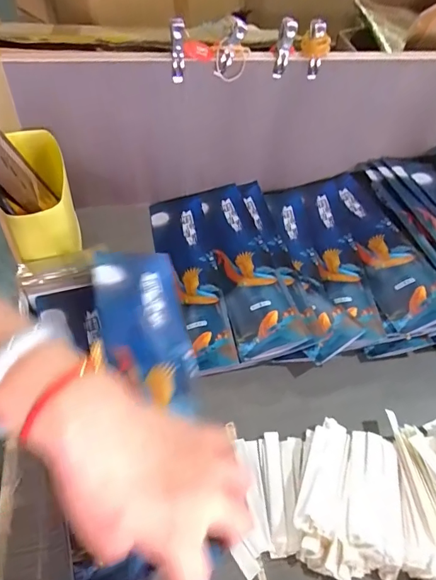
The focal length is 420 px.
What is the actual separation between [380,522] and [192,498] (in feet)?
0.676

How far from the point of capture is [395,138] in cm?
59.6

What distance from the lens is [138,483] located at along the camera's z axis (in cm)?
21.5

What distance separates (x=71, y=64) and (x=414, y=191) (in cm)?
45.4

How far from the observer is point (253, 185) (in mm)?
610

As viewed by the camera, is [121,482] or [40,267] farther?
[40,267]

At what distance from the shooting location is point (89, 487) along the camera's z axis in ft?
0.695

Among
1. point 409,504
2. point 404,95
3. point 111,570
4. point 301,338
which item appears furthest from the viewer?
point 404,95

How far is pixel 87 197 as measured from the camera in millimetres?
630

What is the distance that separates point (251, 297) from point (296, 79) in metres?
0.270

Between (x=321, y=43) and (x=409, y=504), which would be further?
(x=321, y=43)

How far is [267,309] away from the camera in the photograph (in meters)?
0.468

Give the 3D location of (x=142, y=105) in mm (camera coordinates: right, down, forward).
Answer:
(-93, -226, 517)

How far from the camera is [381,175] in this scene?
604 mm

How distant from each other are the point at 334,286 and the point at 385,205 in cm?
15.3

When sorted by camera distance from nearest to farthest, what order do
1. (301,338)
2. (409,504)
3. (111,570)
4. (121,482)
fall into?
1. (121,482)
2. (111,570)
3. (409,504)
4. (301,338)

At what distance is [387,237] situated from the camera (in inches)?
21.04

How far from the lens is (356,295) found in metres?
0.497

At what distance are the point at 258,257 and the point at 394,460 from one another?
0.861ft

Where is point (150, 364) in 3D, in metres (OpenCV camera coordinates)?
(-0.054, 0.060, 0.339)

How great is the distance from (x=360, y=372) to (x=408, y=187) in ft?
0.917

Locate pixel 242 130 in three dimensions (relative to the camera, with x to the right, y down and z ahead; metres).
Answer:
(0.033, -0.213, 0.564)

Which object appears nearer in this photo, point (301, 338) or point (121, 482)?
point (121, 482)
